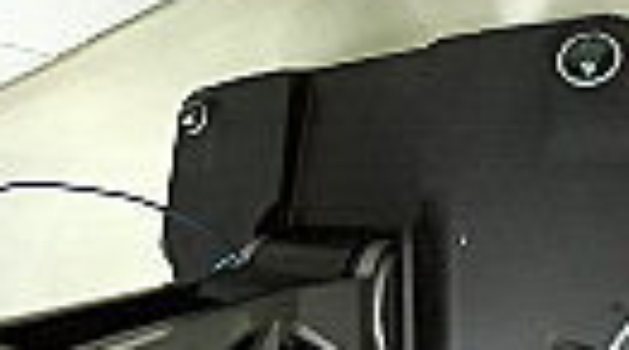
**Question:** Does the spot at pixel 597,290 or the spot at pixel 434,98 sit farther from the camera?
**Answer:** the spot at pixel 434,98

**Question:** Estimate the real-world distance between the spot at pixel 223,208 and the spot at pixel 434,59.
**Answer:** 0.36m

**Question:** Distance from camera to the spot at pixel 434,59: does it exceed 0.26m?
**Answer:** yes

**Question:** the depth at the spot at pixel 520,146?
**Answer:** 0.42m

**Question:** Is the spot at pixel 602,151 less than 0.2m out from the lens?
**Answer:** no

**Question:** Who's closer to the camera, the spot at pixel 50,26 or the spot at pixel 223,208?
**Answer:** the spot at pixel 223,208

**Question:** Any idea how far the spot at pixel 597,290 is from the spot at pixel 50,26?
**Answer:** 1.30m

